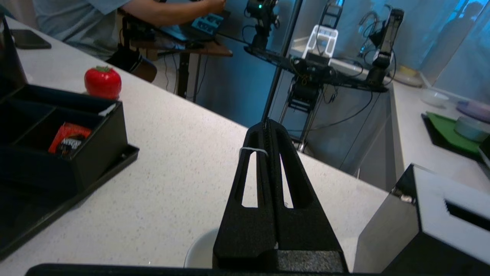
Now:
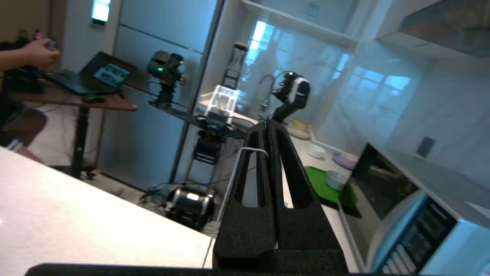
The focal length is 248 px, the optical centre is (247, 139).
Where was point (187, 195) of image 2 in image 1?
hidden
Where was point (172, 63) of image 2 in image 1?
[270, 1]
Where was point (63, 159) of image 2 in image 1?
hidden
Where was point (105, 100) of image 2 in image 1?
[205, 46]
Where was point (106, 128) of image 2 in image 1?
[202, 79]
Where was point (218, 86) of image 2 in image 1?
[316, 26]
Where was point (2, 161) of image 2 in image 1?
[142, 88]
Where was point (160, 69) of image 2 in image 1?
[259, 6]
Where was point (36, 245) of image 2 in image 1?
[184, 154]
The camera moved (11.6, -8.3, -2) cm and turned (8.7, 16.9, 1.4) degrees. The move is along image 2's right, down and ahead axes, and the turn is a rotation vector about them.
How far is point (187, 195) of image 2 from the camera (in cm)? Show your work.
Same point in image 1: hidden, so can't triangulate
Depth by eye ~ 130.6 cm
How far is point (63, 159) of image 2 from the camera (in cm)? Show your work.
Same point in image 1: hidden, so can't triangulate
Depth by eye ~ 189.9 cm
